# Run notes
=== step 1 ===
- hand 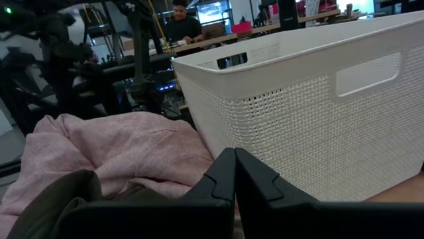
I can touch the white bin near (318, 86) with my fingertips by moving 8.2 cm to the right, 1.7 cm up and 9.2 cm forward.
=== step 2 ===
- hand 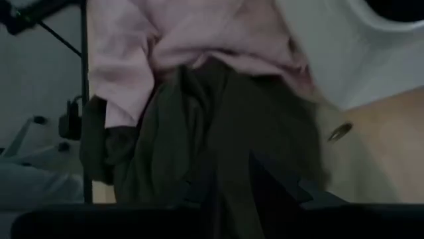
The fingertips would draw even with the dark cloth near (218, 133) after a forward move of 14.6 cm.
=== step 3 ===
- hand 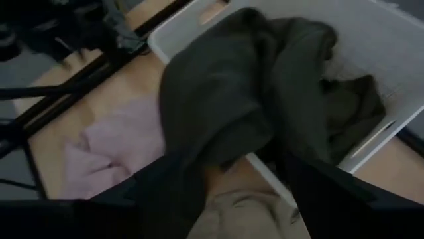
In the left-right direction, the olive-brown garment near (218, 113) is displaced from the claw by 0.5 cm to the left.
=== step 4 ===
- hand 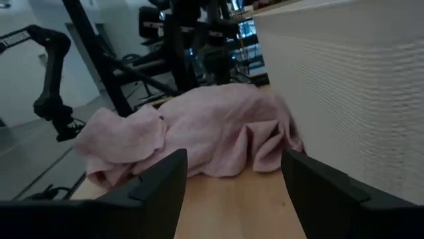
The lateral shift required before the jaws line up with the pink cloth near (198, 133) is 3.7 cm to the left.
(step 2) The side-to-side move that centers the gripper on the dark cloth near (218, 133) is 0.4 cm to the left.
